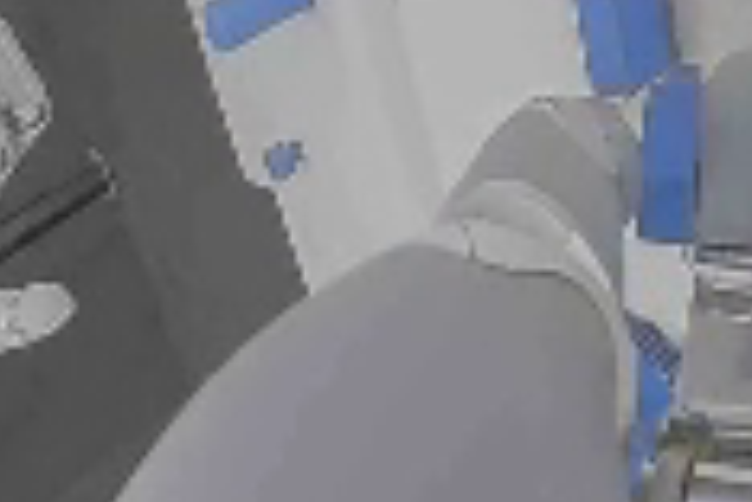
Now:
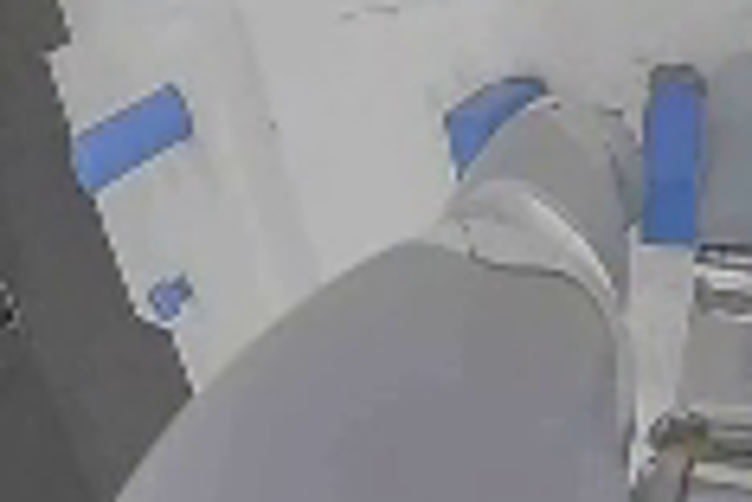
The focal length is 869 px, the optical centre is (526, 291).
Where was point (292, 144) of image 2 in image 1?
[416, 13]
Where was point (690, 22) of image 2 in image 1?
out of view
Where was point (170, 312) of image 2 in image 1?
[283, 174]
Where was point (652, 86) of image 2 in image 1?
out of view
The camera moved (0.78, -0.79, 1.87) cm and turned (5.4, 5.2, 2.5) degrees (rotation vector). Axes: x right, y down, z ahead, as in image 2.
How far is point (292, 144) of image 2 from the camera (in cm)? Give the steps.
In image 1: (416, 13)
Lens distortion: too large to triangulate
Depth ≈ 25.4 cm
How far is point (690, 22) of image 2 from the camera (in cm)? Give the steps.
In image 1: out of view, so can't triangulate
Depth ≈ 14.4 cm
